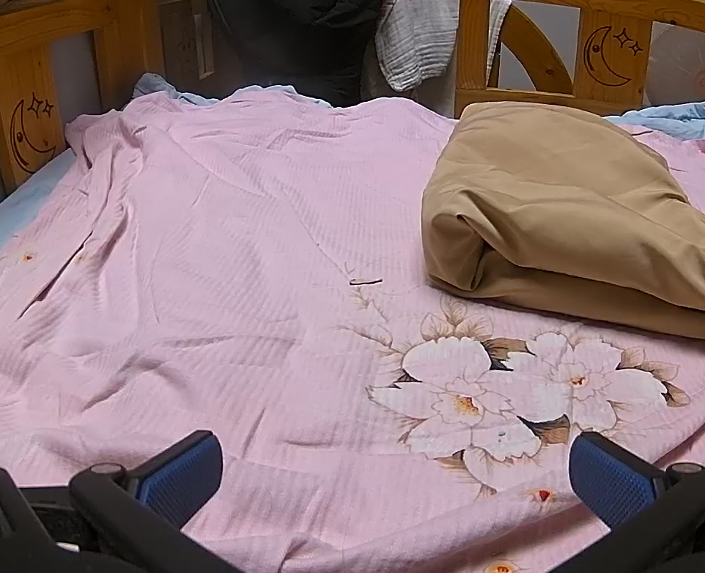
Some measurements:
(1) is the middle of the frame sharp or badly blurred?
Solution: reasonably sharp
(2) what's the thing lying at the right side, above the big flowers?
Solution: folded tan fabric item
(3) Of point [289, 470] and the pink floral sheet at pixel [243, 251], which has the smaller depth?
Solution: Point [289, 470] is closer to the camera.
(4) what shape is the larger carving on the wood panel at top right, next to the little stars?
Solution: crescent
(5) Depth reading at the wooden bed rail at pixel [670, 15]?
Solution: Maybe 690 mm.
(6) Estimate the camera's range to point [281, 368].
Solution: Somewhere near 311 mm.
